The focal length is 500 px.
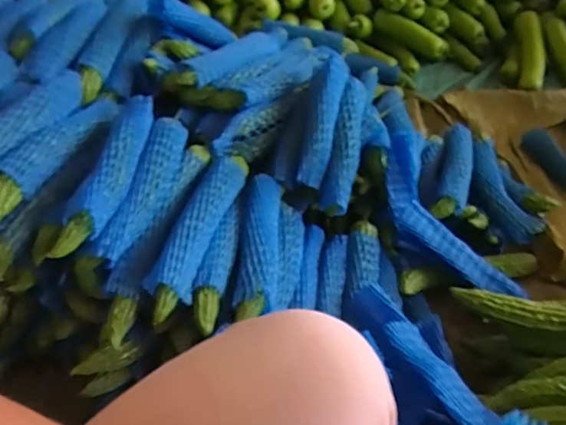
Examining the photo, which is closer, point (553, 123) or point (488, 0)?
point (553, 123)

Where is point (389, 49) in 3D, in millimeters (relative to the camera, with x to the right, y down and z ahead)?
(298, -457, 1405)

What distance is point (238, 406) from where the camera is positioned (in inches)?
11.65

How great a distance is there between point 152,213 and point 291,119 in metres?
0.289

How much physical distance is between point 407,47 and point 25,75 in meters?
1.011

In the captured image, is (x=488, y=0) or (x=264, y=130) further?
(x=488, y=0)

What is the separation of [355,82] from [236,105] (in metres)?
0.205

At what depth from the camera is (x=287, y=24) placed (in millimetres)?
1367

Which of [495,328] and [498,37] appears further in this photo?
[498,37]

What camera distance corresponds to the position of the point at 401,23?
4.544 feet

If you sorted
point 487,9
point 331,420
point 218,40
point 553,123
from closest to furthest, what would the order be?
point 331,420 < point 218,40 < point 553,123 < point 487,9

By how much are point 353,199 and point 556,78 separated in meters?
0.769

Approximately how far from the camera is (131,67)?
0.836 m

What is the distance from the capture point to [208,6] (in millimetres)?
1401

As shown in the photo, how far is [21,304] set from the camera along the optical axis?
28.16 inches

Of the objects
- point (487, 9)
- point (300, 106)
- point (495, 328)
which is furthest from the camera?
point (487, 9)

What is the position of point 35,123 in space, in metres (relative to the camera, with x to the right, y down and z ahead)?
(-0.322, -0.116, 0.653)

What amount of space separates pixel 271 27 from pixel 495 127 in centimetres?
62.8

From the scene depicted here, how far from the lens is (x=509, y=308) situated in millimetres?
663

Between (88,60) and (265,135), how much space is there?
0.303 m

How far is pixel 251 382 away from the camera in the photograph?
0.301m

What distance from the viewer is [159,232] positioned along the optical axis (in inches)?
26.20

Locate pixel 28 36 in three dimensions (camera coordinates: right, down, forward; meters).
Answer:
(-0.408, -0.283, 0.805)
